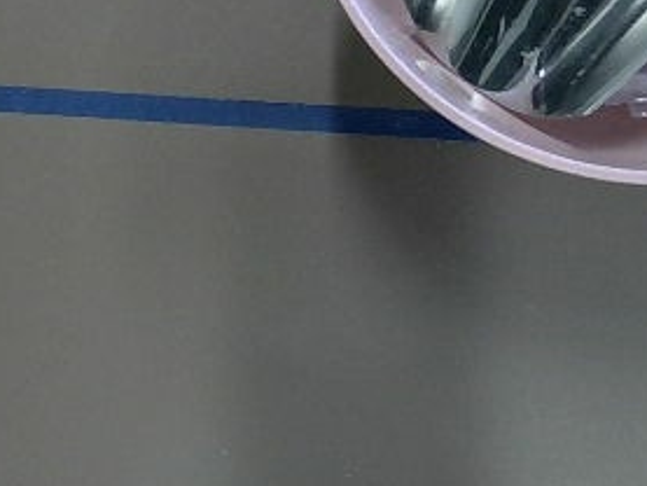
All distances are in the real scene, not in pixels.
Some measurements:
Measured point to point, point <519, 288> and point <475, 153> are 5.1 centimetres apart.
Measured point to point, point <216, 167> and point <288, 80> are 4.2 centimetres apart.
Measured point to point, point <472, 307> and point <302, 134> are 8.8 centimetres apart.
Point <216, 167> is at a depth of 40.2 centimetres.
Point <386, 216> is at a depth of 39.0 centimetres.
